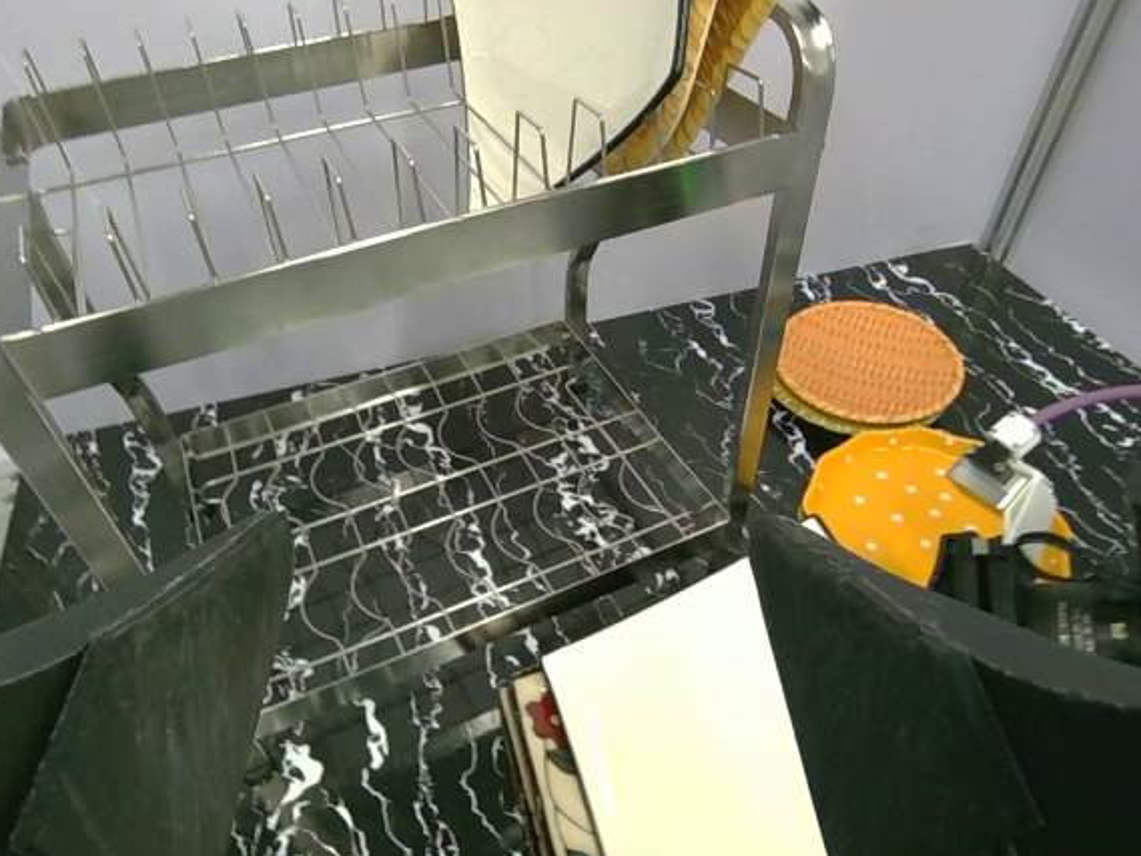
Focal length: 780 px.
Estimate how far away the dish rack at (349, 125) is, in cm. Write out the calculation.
True size ≈ 50.2 cm
Edges: (340, 3), (433, 662)
Size in the image = √((433 − 340)² + (662 − 3)²) = 666 px
Depth = focal length × true size ÷ size in the image = 780 × 50.2 ÷ 666 = 58.8 cm
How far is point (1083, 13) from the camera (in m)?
0.780
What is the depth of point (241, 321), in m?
0.313
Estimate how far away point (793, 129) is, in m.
0.378
